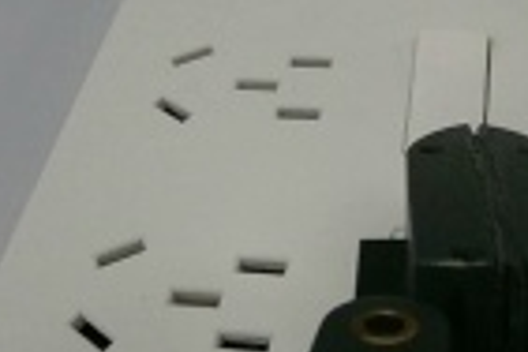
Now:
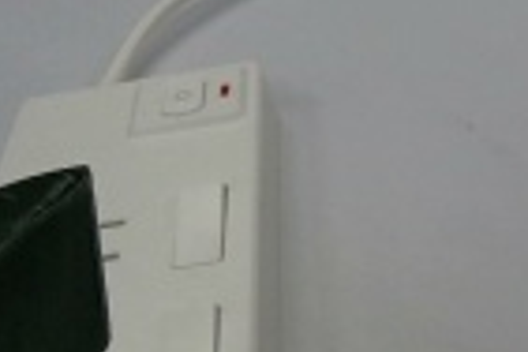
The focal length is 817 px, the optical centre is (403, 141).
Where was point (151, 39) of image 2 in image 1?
out of view
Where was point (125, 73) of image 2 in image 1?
out of view
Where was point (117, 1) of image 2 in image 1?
out of view
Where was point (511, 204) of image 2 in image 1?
out of view
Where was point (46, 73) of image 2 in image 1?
out of view
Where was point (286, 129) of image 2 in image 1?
out of view
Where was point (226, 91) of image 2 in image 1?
out of view
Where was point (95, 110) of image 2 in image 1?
out of view
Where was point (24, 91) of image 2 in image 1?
out of view
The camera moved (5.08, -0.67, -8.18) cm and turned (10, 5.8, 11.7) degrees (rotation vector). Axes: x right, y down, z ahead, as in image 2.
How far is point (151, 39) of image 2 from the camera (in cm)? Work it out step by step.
Same point in image 1: out of view, so can't triangulate
Depth: about 34.5 cm
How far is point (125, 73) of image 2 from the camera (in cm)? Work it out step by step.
Same point in image 1: out of view, so can't triangulate
Depth: about 31.5 cm
